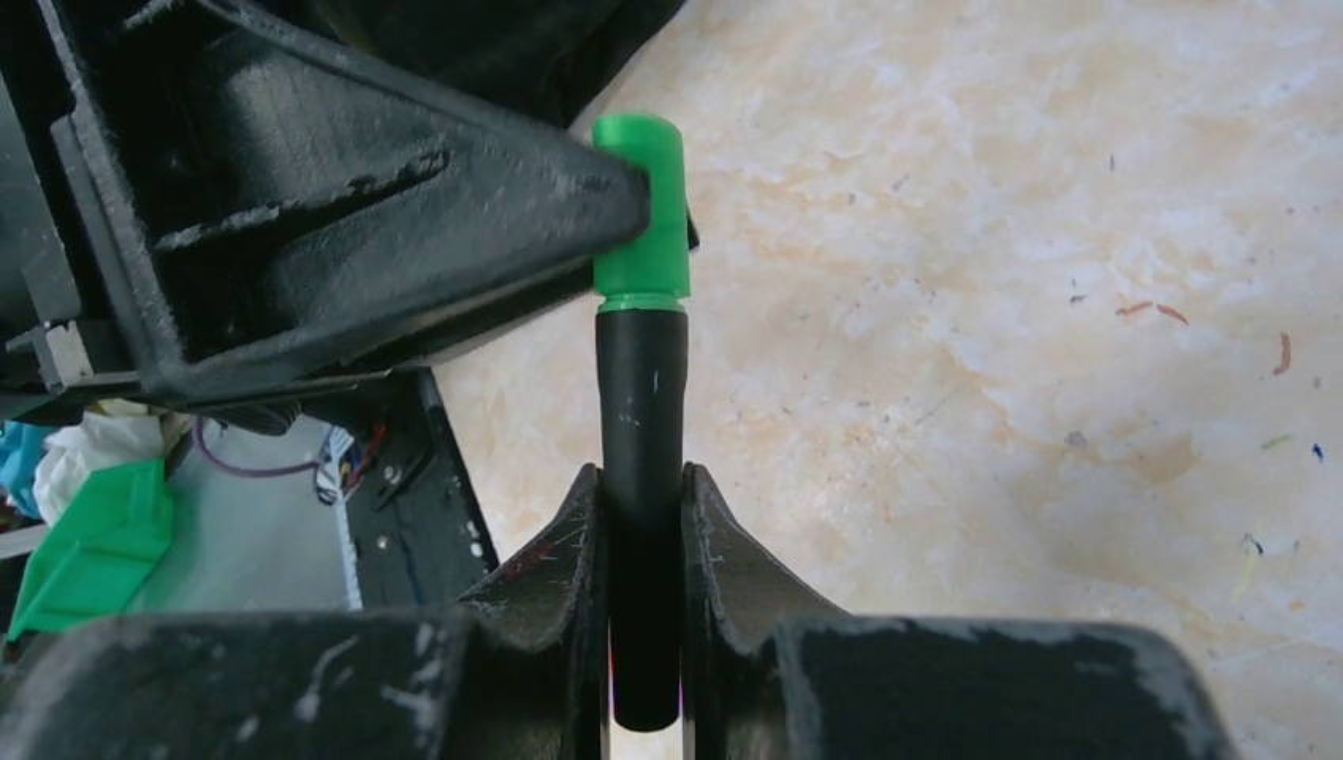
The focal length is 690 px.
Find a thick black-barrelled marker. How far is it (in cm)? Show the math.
Pixel: (645, 268)
Edges: (603, 423), (682, 421)
Size in pixels = √((682 - 603)² + (423 - 421)²) = 79 px
Physical size ≈ 1.4 cm
Depth = focal length · physical size / size in pixels = 690 · 1.4 / 79 = 12.2 cm
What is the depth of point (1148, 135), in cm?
27.2
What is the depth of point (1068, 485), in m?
0.244
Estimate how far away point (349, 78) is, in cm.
11.5
